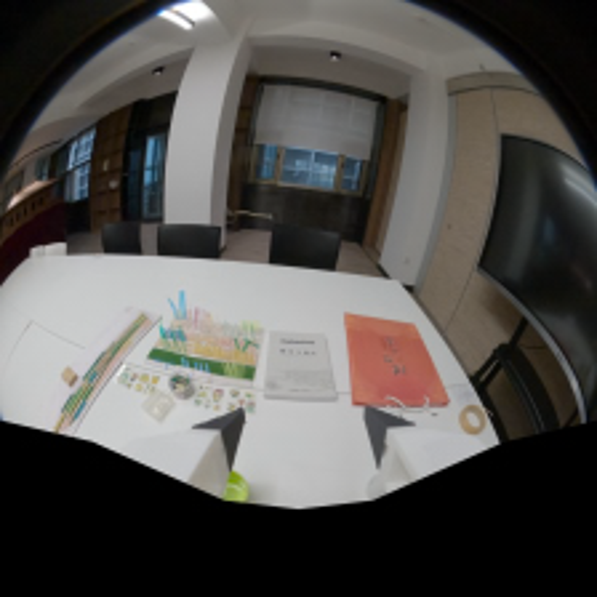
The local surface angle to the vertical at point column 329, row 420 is 90°.
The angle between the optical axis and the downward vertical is 59°.
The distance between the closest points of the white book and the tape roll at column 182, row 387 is 0.165 meters.
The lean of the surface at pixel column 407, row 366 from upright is 89°.
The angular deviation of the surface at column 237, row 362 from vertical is 84°.
